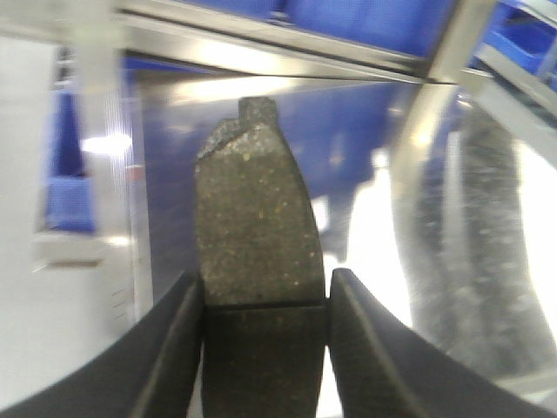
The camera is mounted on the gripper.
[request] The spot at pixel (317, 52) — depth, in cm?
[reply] ~76.8 centimeters
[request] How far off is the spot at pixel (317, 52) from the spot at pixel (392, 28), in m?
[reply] ~0.174 meters
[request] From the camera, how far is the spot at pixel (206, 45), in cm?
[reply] ~65.9 centimeters
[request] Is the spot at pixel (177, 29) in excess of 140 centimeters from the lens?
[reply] no
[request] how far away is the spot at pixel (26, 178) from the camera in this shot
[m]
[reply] ~1.652 meters
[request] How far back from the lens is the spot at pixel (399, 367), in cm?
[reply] ~7.2 centimeters
